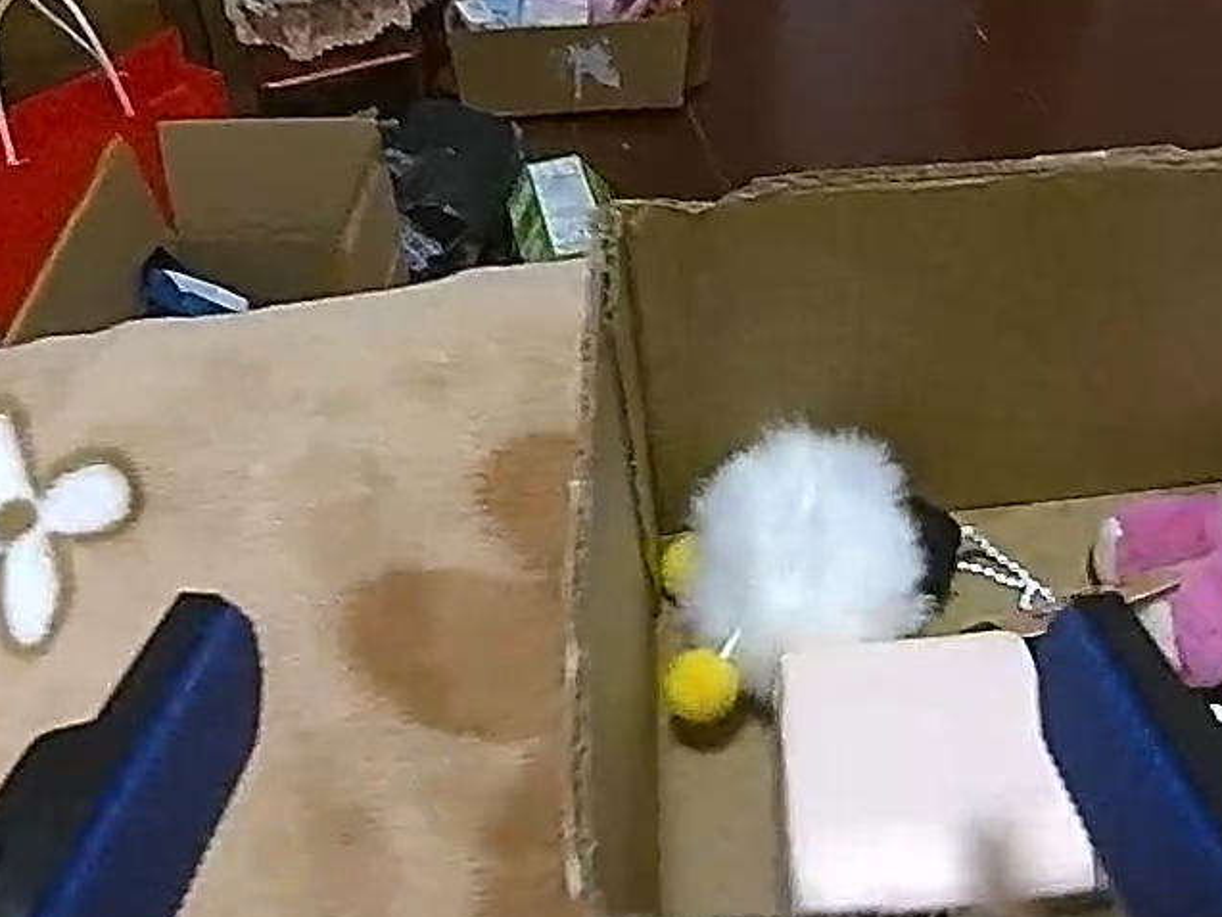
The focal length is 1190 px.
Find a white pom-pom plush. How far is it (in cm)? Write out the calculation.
Position in the image: (812, 551)
Edges: (684, 599), (909, 504)
Size in the image = sqrt((909 - 684)^2 + (599 - 504)^2) = 244 px
True size ≈ 5.2 cm
Depth = focal length * true size / size in the image = 1190 * 5.2 / 244 = 25.4 cm
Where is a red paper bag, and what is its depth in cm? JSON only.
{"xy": [12, 179], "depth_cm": 71.0}
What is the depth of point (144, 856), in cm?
7.6
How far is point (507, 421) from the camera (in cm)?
33.0
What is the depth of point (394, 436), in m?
0.328
